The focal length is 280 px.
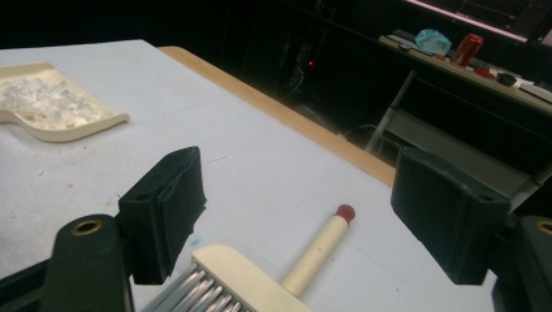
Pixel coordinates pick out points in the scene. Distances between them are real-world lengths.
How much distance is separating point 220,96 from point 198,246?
31.3cm

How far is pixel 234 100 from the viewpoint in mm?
514

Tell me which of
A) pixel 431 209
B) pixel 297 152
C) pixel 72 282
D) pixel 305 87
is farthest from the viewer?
pixel 305 87

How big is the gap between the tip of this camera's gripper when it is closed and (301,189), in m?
0.261

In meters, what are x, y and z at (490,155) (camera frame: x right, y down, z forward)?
(1.072, -0.002, 1.403)

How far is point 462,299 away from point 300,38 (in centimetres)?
177.3

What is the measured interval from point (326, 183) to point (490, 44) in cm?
162.4

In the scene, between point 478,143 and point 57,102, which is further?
point 478,143

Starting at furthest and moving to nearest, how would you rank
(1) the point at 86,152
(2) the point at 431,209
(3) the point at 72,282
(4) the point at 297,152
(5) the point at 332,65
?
(5) the point at 332,65 → (4) the point at 297,152 → (1) the point at 86,152 → (2) the point at 431,209 → (3) the point at 72,282

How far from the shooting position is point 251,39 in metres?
1.458

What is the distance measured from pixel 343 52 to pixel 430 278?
1712mm

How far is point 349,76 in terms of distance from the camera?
1802 mm

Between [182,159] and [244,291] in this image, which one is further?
[244,291]

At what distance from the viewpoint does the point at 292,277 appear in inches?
9.87

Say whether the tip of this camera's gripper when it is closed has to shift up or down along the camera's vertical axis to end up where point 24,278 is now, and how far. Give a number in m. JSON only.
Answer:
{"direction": "down", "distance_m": 0.018}

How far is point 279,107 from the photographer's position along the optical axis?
0.580 m

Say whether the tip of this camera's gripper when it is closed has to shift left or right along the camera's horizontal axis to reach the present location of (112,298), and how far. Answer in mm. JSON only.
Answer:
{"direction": "left", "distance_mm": 36}

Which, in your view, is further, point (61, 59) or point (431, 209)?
point (61, 59)

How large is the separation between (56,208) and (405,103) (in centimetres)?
162.2

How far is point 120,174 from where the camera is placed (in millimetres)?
308

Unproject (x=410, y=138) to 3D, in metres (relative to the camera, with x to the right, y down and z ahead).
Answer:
(0.769, -0.099, 1.605)

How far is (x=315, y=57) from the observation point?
77.88 inches

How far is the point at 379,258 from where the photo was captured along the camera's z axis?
313 mm

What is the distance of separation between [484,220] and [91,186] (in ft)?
1.059

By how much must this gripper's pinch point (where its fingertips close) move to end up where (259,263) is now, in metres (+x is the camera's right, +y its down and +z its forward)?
(-0.024, 0.095, 0.155)

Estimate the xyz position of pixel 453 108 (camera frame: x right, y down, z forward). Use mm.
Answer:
(901, -239, 1422)

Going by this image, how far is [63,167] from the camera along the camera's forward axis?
29.6 cm
